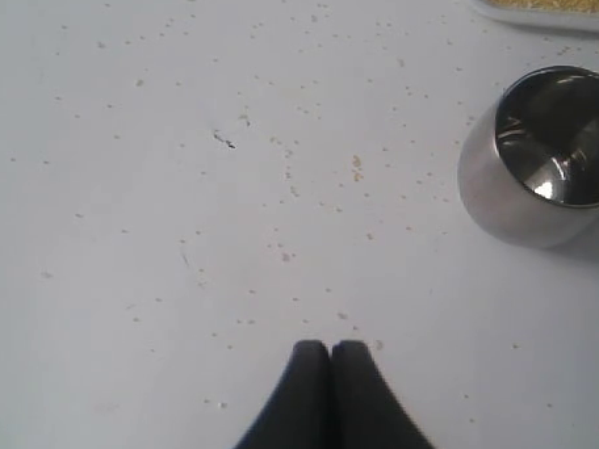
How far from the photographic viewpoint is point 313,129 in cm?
35.3

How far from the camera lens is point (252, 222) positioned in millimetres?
337

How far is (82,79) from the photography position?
362mm

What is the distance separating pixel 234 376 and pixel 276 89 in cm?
15.6

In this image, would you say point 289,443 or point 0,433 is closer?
point 289,443

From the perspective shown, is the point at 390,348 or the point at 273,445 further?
the point at 390,348

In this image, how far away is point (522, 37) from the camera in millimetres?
370

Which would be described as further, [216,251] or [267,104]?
[267,104]

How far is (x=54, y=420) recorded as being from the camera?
0.31 m

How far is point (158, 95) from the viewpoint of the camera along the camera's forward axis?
35.9 centimetres

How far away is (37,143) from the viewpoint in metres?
0.35

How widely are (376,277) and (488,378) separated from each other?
0.07 m

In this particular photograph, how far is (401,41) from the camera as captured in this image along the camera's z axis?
1.213ft

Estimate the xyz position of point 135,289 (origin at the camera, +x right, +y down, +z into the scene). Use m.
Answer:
(-0.082, 0.032, 0.327)

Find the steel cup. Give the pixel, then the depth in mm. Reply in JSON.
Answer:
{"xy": [531, 212], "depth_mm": 276}

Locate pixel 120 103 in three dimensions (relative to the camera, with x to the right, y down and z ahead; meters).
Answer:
(-0.098, -0.067, 0.358)

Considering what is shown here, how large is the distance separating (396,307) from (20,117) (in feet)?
0.74

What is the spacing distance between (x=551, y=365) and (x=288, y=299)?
0.13m
